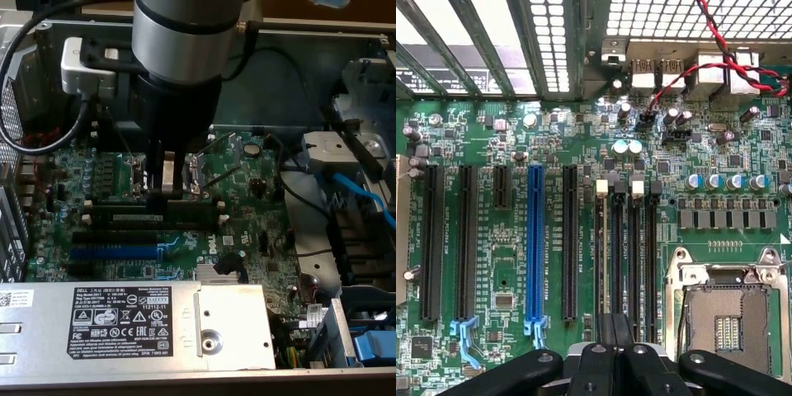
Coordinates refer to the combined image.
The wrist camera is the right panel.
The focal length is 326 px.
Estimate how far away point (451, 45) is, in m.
0.206
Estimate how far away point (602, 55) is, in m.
0.180
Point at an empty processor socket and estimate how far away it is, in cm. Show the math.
Pixel: (725, 318)
Edges: (683, 329), (766, 329)
Span in the image = 766 - 683 = 83 px
Real span ~ 5.2 cm
Depth = focal length * real span / span in the image = 326 * 5.2 / 83 = 20.4 cm
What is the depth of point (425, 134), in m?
0.200
